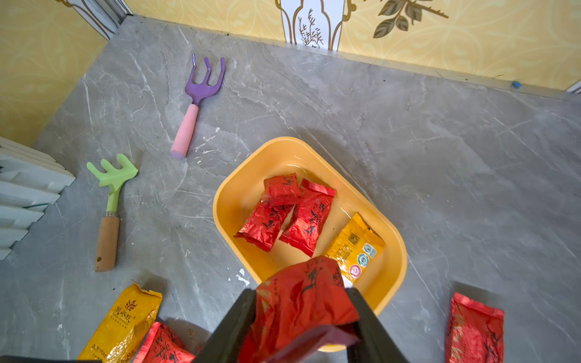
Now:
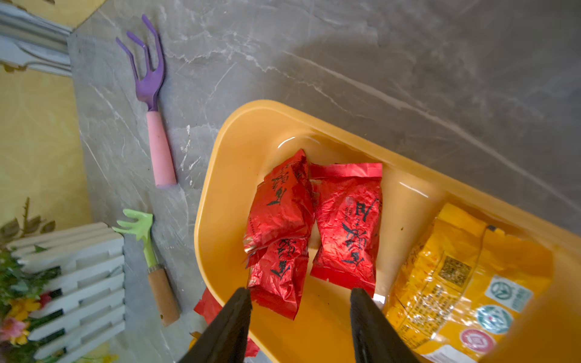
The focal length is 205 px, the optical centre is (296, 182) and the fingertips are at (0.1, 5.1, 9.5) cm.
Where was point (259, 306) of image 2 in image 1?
[246, 242]
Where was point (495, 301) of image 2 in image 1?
[365, 252]
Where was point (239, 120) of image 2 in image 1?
[282, 141]
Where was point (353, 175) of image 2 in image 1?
[321, 191]
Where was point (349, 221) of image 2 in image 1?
[314, 209]
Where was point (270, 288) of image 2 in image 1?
[256, 234]
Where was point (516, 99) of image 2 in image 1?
[385, 190]
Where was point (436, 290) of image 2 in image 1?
[345, 246]
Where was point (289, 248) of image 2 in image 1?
[276, 215]
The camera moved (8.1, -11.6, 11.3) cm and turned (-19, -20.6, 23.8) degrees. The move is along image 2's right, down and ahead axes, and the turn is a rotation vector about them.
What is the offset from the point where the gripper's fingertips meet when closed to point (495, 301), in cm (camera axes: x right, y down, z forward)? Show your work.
In image 1: (365, 252)
Lens distortion: small
With the camera's turn undone = (365, 252) rotated by (19, 20.6, -23.8) degrees = (471, 133)
Parallax in y = 133 - 301 = -168 px
Pixels from centre = 133 - 182 = -49 px
Depth = (focal length · move down - pixels from centre · move ahead) / parallax = (205 · (-11.6) - (-49) · 11.3) / (-168) = (-2378 - (-553.7)) / (-168) = -1824.3 / (-168) = 10.9 cm
Right of the camera ≈ 10.6 cm
Down from the camera ≈ 6.0 cm
Offset = (right, down, depth) - fingertips = (10.6, 6.0, 10.9) - (0.1, 5.1, 9.5) = (10.5, 0.9, 1.4) cm
Between the fingers? no
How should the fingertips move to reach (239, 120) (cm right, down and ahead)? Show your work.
In image 1: (282, 141)
Lens distortion: small
With the camera's turn undone = (282, 141) rotated by (19, 20.6, -23.8) degrees = (325, 56)
Parallax in x = 325 - 239 = 86 px
Pixels from centre = 325 - 296 = 29 px
Depth = (focal length · move right - pixels from centre · move ahead) / parallax = (205 · 8.1 - 29 · 11.3) / 86 = (1660.5 - 327.7) / 86 = 1332.8 / 86 = 15.5 cm
Right of the camera ≈ -4.3 cm
Down from the camera ≈ -4.4 cm
Offset = (right, down, depth) - fingertips = (-4.3, -4.4, 15.5) - (0.1, 5.1, 9.5) = (-4.4, -9.5, 6.0) cm
Between the fingers? no
